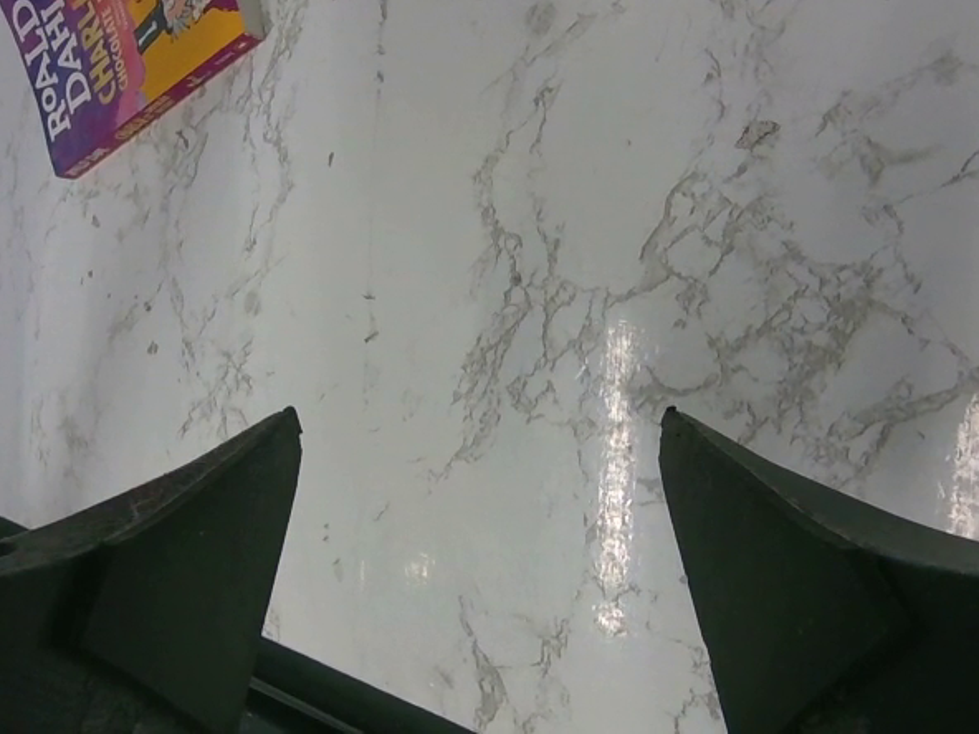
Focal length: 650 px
Is the yellow-purple Roald Dahl book located at <134, 32> right of the gripper or left of it? Left
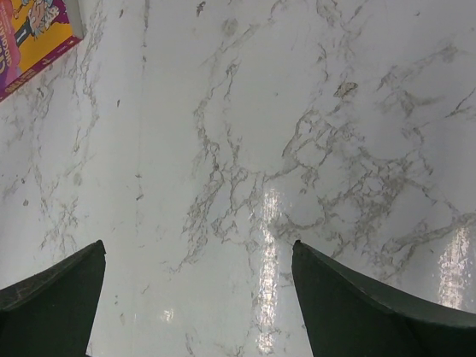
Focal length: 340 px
Is the yellow-purple Roald Dahl book located at <11, 46> right of the gripper or left of it? Left
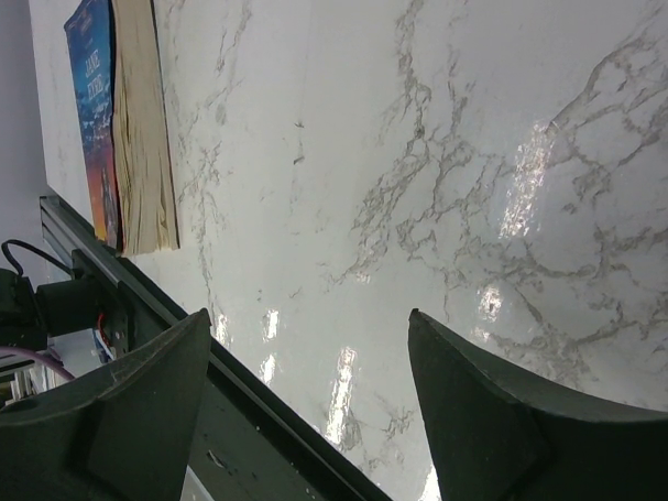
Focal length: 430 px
Is the dark blue Jane Eyre book located at <130, 119> right of the gripper or left of it? Left
